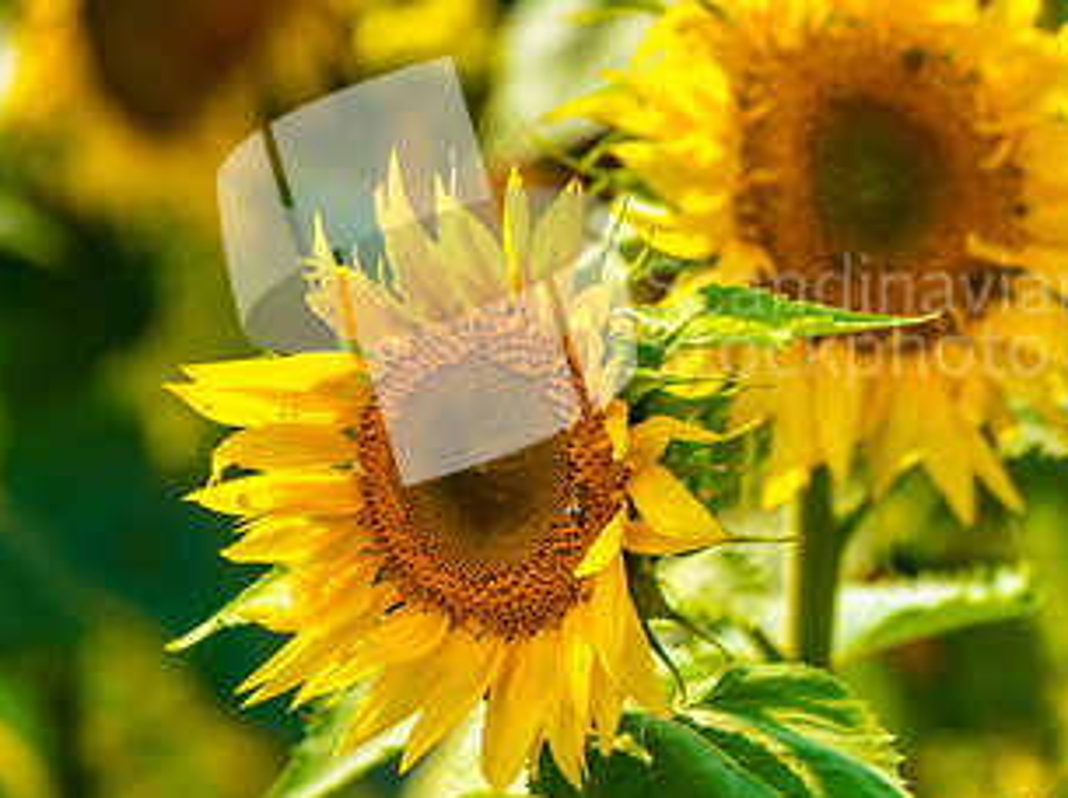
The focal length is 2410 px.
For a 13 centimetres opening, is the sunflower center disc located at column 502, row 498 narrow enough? yes
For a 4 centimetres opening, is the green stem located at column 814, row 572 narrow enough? yes
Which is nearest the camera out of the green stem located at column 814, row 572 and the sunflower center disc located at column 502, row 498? the sunflower center disc
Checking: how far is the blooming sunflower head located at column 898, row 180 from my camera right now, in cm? 91.7 centimetres
